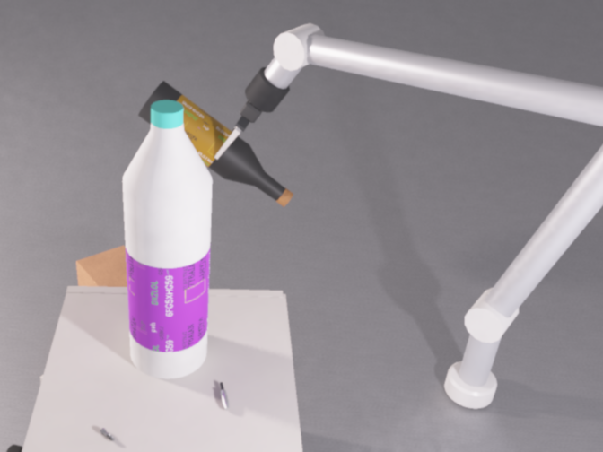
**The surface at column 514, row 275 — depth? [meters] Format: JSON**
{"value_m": 1.050}

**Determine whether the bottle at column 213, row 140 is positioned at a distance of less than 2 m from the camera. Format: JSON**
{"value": true}

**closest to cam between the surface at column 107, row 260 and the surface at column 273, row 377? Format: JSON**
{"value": "surface at column 273, row 377"}

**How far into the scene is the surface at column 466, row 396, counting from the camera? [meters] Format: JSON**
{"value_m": 1.172}

